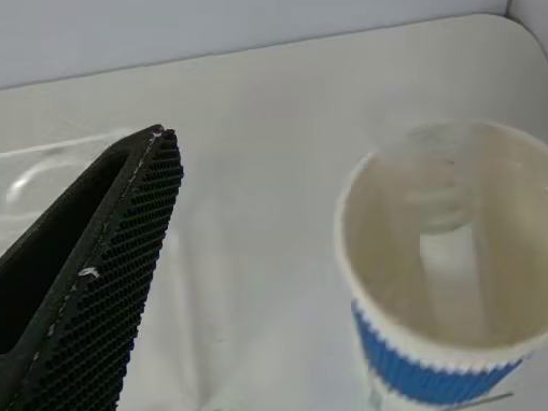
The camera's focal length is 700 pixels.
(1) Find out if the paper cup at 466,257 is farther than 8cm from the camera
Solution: yes
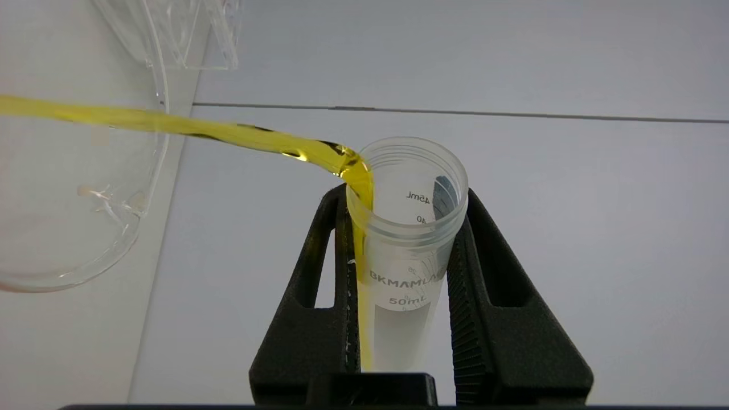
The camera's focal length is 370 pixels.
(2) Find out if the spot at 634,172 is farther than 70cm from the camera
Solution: no
